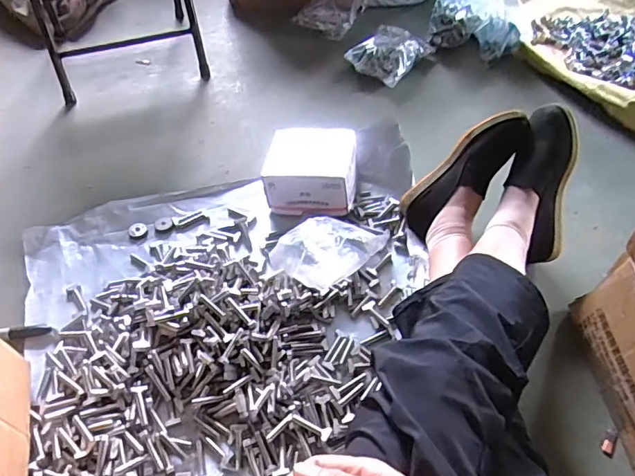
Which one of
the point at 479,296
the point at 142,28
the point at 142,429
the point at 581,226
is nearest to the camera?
the point at 479,296

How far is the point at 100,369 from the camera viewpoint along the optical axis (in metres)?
0.664

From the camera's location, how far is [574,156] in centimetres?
73.5

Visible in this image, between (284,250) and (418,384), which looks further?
(284,250)

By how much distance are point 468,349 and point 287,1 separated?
43.99 inches

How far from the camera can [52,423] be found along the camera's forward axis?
0.634 meters

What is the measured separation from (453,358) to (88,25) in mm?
1298

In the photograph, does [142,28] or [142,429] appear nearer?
[142,429]

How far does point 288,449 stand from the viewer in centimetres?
62.3

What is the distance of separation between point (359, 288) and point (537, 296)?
265mm

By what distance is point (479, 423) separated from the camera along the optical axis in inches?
16.44

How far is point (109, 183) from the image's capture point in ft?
3.013

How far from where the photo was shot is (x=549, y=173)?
0.729 meters

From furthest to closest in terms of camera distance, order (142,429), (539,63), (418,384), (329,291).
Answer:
(539,63), (329,291), (142,429), (418,384)

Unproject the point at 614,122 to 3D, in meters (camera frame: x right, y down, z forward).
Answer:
(0.621, -0.241, 1.020)

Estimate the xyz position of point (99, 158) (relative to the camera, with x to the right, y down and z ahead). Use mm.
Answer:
(-432, -158, 967)

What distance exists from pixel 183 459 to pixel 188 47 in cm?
98.7

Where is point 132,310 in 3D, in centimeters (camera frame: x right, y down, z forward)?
(-27.3, 10.8, 72.2)

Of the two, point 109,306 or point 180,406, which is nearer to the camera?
point 180,406

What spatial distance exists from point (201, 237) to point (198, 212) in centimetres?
5.6

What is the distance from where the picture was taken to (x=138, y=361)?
0.677m

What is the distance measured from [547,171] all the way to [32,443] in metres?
0.802

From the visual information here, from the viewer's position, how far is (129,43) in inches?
49.23
